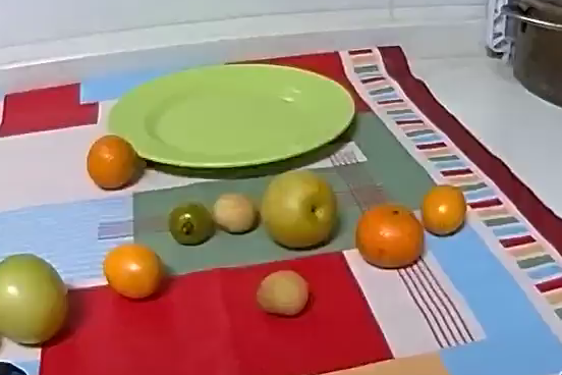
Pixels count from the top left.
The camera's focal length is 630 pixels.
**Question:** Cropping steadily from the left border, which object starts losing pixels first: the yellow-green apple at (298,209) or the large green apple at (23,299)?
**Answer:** the large green apple

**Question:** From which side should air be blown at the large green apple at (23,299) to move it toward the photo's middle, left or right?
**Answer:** left

